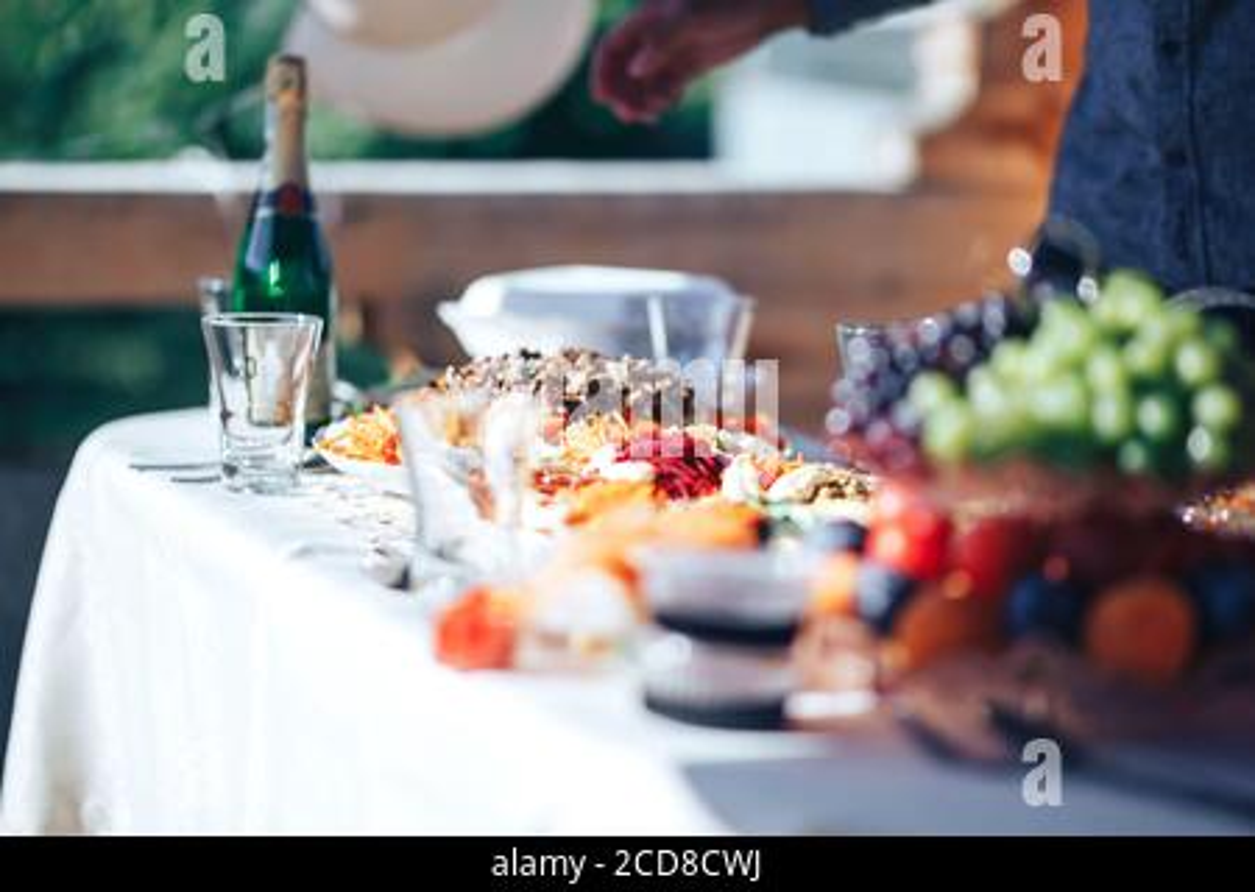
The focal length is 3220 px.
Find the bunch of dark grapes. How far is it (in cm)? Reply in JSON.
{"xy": [899, 363], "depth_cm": 166.8}
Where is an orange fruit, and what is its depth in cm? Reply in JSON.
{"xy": [1142, 631], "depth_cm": 154.2}
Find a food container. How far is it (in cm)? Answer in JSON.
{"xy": [603, 313], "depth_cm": 256.7}
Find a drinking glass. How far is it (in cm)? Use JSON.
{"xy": [260, 394], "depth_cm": 216.1}
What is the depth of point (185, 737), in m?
2.048
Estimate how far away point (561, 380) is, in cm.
225.1
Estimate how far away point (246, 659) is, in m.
1.947
